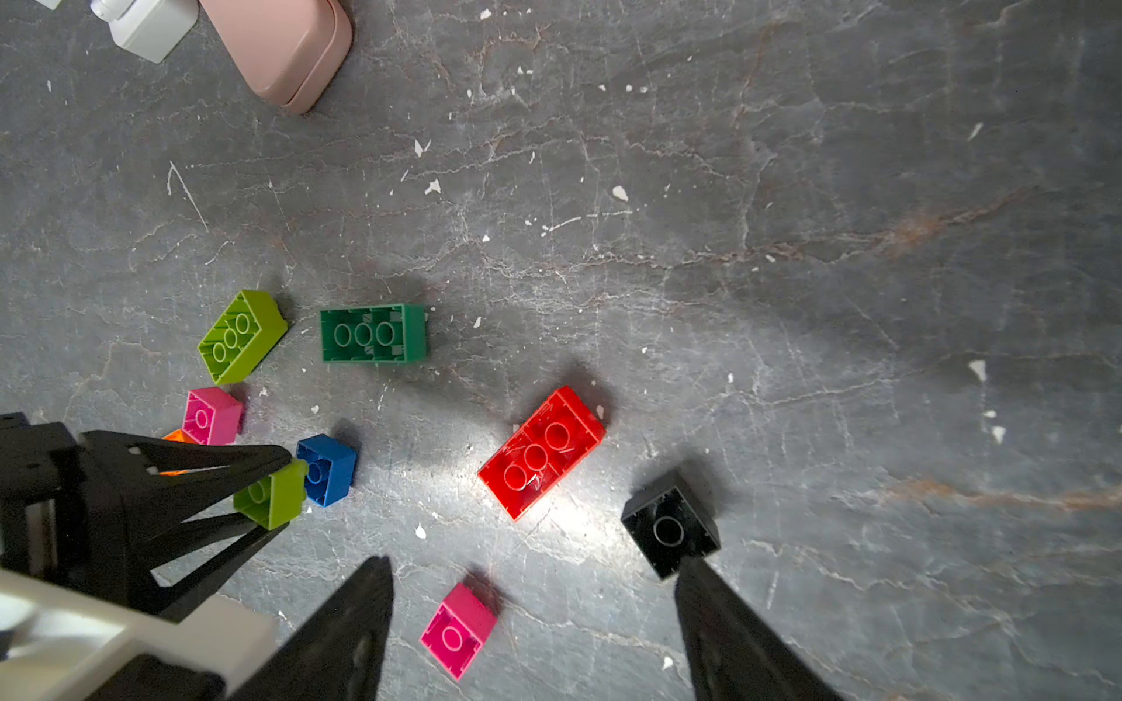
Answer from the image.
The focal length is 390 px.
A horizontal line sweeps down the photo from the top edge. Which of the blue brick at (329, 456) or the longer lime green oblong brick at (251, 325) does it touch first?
the longer lime green oblong brick

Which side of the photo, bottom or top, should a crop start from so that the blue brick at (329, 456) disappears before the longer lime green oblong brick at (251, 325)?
bottom

